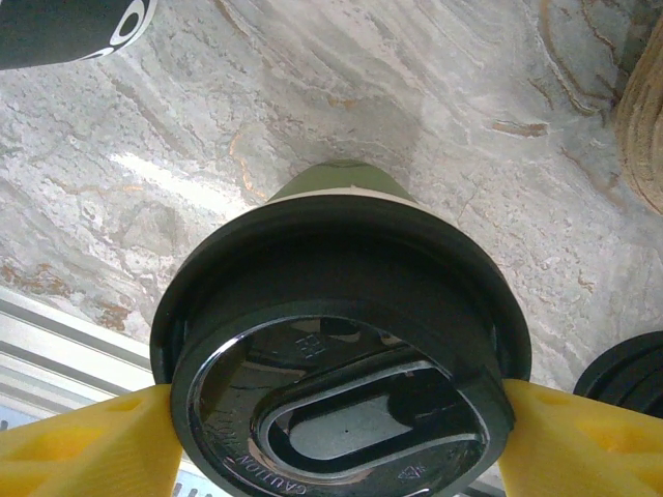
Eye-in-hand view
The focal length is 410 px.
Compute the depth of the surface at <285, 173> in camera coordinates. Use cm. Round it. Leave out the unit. 19
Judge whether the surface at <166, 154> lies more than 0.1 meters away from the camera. yes
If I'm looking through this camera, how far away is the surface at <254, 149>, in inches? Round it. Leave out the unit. 7
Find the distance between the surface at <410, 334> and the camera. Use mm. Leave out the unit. 71
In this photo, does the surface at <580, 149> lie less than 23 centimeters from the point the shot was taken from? yes
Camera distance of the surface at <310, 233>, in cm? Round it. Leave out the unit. 8
